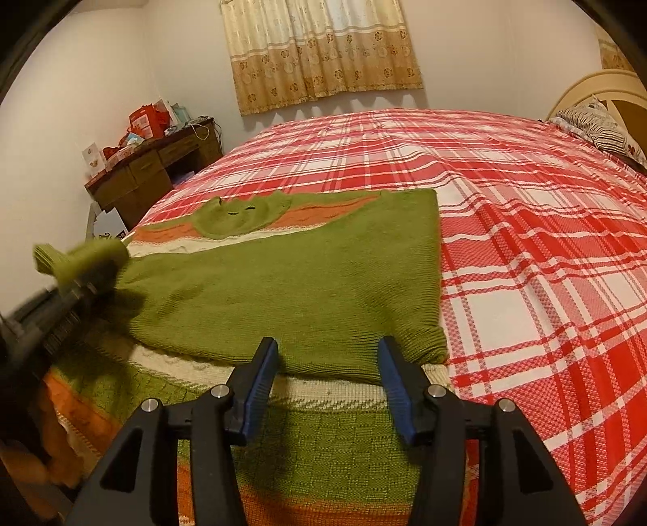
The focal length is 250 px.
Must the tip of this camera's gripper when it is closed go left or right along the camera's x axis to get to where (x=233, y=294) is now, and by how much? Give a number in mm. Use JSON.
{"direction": "left", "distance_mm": 62}

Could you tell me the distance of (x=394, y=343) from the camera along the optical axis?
0.321ft

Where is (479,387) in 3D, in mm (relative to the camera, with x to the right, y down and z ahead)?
(73, 51, 93)

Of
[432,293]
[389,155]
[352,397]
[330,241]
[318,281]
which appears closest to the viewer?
[352,397]

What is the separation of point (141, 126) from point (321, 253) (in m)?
2.162

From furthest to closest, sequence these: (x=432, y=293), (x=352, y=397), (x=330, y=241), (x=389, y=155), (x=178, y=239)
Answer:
1. (x=389, y=155)
2. (x=178, y=239)
3. (x=330, y=241)
4. (x=432, y=293)
5. (x=352, y=397)

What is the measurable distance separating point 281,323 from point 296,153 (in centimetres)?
42.0

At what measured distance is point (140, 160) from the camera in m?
1.063

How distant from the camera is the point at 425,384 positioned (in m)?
0.076

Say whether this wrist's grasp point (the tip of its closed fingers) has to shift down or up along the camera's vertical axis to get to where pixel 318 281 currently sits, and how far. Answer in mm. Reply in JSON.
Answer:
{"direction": "up", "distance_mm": 35}

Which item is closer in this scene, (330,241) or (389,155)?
(330,241)

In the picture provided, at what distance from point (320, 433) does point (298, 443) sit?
0.011 metres

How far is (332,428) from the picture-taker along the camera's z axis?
0.091m

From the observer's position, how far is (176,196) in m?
0.423

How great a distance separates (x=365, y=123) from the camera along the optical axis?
2.009 feet

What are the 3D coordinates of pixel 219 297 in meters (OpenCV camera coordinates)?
(-0.072, 0.012, 0.158)

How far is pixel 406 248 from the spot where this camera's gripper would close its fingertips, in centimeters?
7.5

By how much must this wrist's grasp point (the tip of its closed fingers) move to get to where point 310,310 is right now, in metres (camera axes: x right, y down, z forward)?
(-0.009, -0.020, 0.004)

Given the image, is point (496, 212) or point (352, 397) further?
point (496, 212)

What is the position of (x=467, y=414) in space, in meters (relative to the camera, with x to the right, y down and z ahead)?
(0.046, 0.044, 0.062)

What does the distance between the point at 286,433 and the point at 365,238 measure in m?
0.125

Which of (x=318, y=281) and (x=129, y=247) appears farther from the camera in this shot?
(x=129, y=247)

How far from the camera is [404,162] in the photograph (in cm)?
31.0

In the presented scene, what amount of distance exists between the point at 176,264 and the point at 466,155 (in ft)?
1.377

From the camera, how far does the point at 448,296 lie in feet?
0.457

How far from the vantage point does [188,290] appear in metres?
0.169

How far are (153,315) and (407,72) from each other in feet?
6.491
